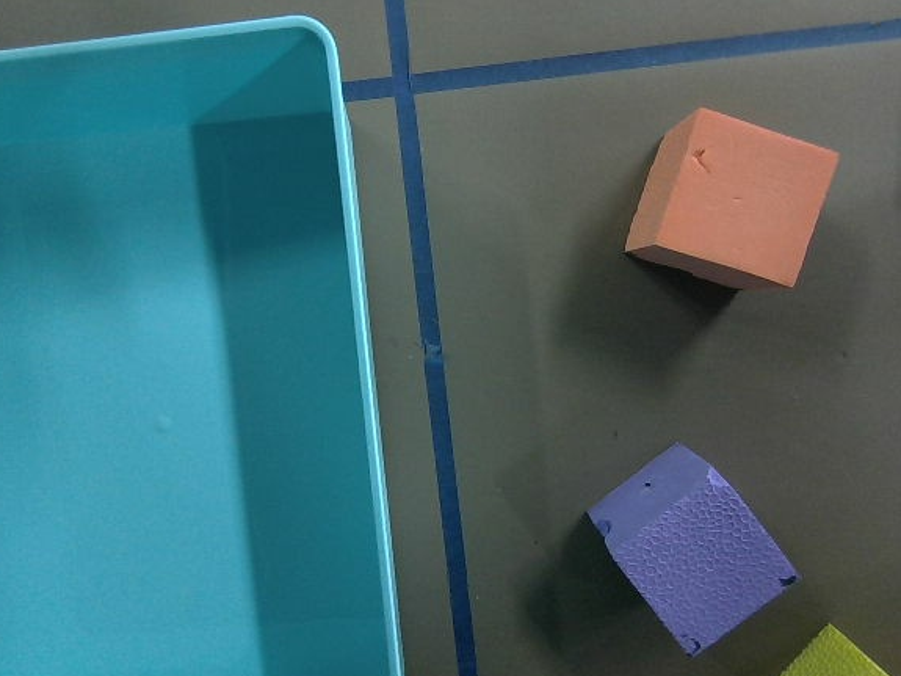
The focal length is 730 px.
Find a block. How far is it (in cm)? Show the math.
Pixel: (734, 193)
Edge pixels: (649, 175), (813, 230)
Size in pixels = sqrt((813 - 649)**2 + (230 - 175)**2) = 173 px
Physical size ~ 7.7 cm
Depth = focal length * physical size / size in pixels = 730 * 7.7 / 173 = 32.5 cm
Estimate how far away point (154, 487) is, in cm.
38.0
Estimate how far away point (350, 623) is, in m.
0.38
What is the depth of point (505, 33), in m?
0.36
